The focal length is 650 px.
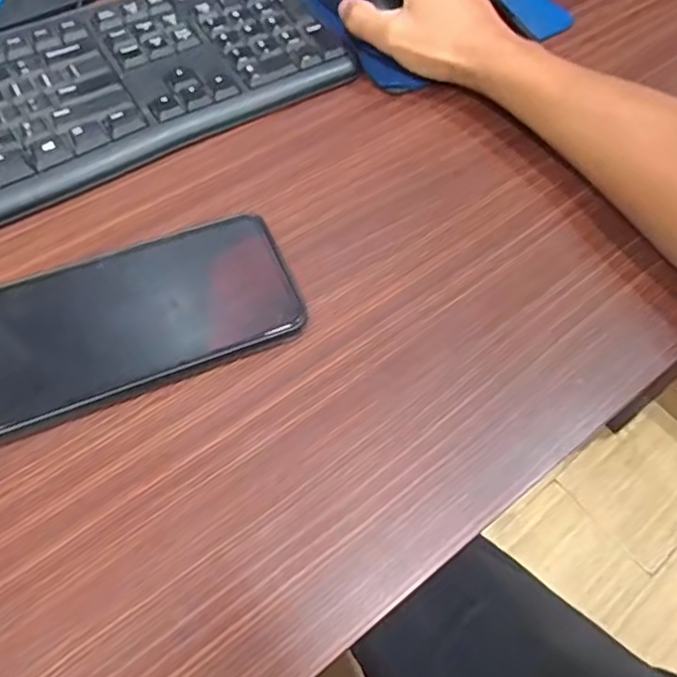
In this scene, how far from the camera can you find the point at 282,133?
1.327 feet

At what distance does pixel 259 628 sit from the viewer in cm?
27.8

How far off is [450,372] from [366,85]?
0.216 m

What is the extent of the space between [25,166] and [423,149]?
241mm

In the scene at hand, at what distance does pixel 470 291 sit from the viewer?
0.357m

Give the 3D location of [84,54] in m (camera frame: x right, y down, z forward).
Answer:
(-0.169, -0.190, 0.403)

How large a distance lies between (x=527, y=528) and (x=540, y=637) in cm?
55.7

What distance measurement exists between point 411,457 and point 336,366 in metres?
0.055

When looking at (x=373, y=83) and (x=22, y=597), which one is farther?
(x=373, y=83)

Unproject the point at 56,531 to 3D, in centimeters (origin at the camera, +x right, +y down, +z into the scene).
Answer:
(-12.1, 7.9, 28.6)

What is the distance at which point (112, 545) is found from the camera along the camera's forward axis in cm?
28.3

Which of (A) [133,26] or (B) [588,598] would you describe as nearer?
(A) [133,26]

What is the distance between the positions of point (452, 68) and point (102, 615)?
348 millimetres

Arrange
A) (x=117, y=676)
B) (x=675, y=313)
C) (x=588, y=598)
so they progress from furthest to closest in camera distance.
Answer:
(x=588, y=598) > (x=675, y=313) > (x=117, y=676)

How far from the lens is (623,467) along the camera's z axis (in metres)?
1.144

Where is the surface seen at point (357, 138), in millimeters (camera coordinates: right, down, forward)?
(12, -132, 411)

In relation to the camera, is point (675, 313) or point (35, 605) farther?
point (675, 313)

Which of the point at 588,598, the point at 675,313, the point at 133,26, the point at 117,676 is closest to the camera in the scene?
the point at 117,676

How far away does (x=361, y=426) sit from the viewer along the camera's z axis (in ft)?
1.029

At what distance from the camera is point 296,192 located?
1.278 ft

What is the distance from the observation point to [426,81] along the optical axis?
42.6 centimetres

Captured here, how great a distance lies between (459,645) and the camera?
0.587 metres

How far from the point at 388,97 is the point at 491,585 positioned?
419 millimetres
